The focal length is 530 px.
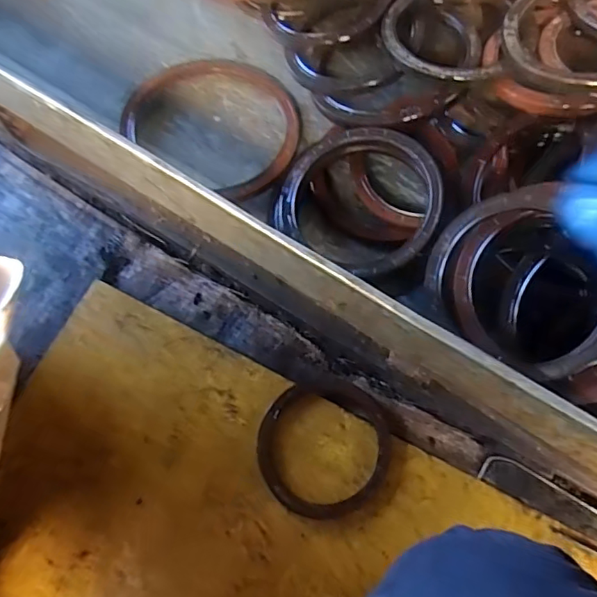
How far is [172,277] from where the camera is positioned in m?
0.669

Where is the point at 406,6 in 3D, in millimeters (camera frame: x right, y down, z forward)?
(114, -309, 544)

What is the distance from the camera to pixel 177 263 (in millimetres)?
670

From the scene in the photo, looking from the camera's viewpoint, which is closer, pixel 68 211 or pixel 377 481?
pixel 377 481

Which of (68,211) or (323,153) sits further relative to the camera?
(68,211)

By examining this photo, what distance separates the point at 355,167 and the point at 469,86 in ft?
0.462

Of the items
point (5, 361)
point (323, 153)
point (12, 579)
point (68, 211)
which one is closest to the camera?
point (5, 361)

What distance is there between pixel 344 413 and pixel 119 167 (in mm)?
353

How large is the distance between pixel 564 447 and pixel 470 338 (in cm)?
12.5

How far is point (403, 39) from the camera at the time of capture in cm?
54.4

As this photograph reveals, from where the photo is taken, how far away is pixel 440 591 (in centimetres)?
22.8

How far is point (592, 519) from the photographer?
567 mm

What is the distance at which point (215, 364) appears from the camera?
0.627m

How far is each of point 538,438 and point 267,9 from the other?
1.758ft

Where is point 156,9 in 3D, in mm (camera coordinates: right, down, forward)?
(-170, -346, 628)

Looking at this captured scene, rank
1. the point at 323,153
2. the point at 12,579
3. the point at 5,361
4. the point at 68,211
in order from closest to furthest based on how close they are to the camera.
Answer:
1. the point at 5,361
2. the point at 323,153
3. the point at 12,579
4. the point at 68,211

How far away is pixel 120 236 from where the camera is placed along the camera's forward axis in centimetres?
68.1

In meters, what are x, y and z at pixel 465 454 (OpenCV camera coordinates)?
(0.188, 0.174, 0.601)

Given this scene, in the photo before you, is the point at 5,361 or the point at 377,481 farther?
the point at 377,481

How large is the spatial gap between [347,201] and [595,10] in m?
0.313

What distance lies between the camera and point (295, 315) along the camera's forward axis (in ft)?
2.142

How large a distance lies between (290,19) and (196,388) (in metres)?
0.452

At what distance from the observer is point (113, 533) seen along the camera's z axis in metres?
0.587
